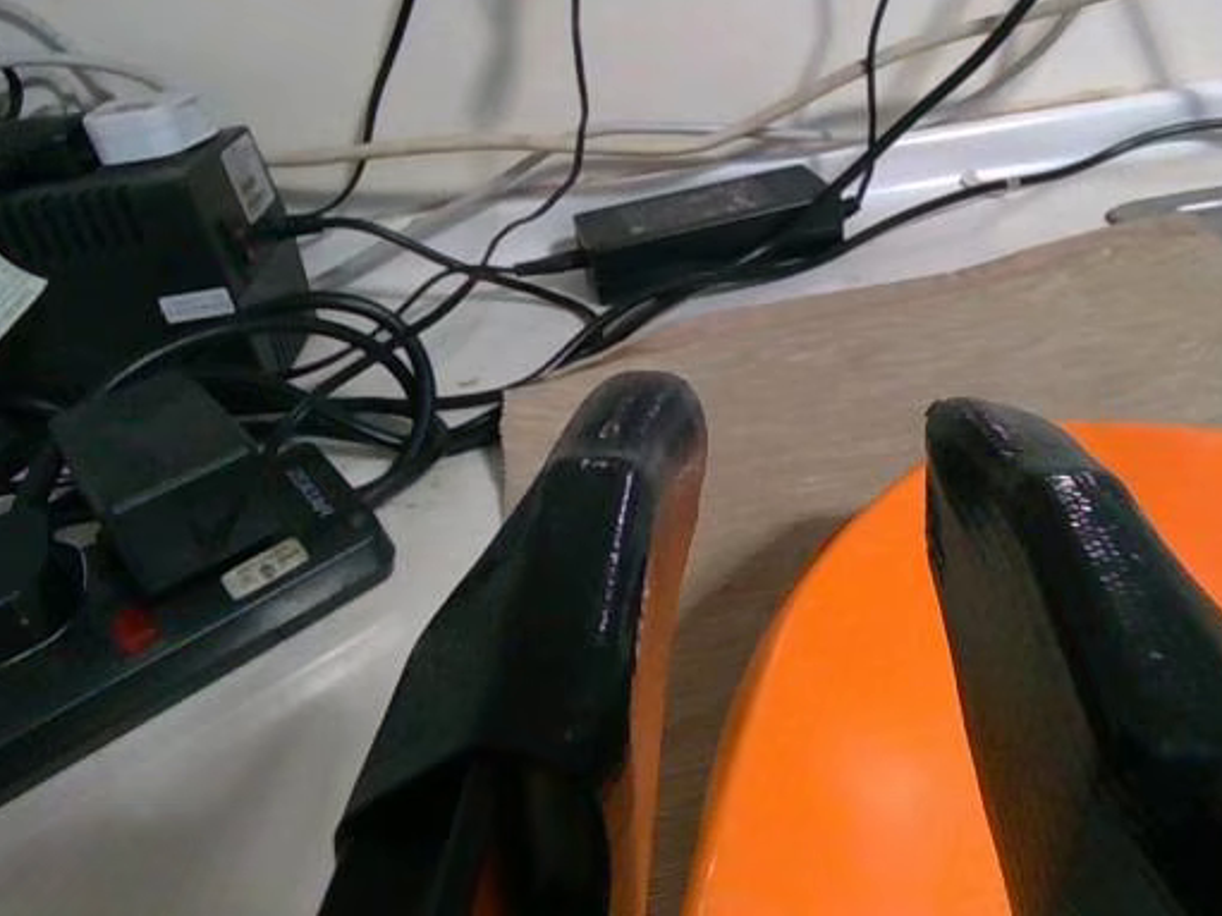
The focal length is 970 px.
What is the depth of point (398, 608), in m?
0.316
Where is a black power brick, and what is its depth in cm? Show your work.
Location: (646, 245)
Endpoints: (584, 261), (843, 199)
Size in the image = √((843 - 584)² + (261 - 199)²) = 266 px
Real size ≈ 13.4 cm
Distance from the camera = focal length × real size / size in the image = 970 × 13.4 / 266 = 48.9 cm
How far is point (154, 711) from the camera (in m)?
0.284
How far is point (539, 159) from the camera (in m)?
0.504
